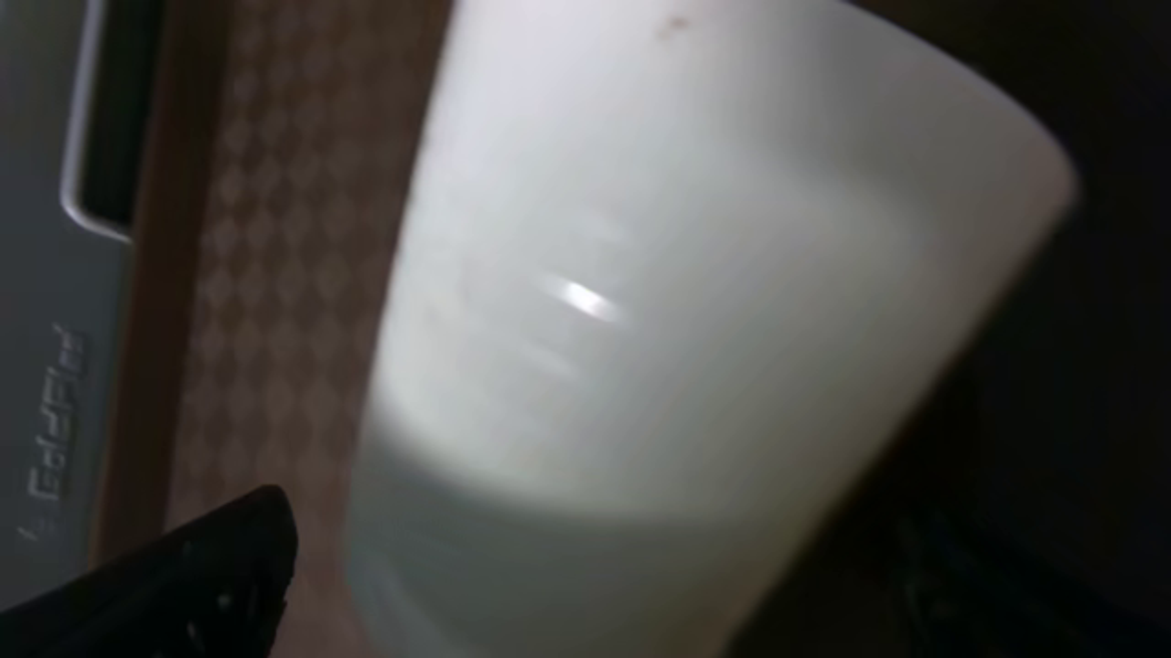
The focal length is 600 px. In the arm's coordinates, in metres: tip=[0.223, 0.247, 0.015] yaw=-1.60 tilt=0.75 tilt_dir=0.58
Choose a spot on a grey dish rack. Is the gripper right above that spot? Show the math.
Grey dish rack: pixel (44, 430)
Where the gripper would land: (642, 521)
Gap right in the image ~ -0.173 m
Gap up in the image ~ 0.016 m
Image right, in the arm's axes = (cos(yaw), sin(yaw)) = (cos(-1.60), sin(-1.60)) = (-0.029, -1.000)
Image up, in the arm's axes = (-sin(yaw), cos(yaw)) = (1.000, -0.029)
Move = gap right * image right + gap up * image up = -0.173 * (-0.029, -1.000) + 0.016 * (1.000, -0.029) = (0.021, 0.173) m
New position = tip + move = (0.223, 0.247) + (0.021, 0.173) = (0.244, 0.420) m
Length of the move = sqrt(0.021**2 + 0.173**2) = 0.174 m
Lined up (within 0.02 m)? 0.174 >= 0.02, so no
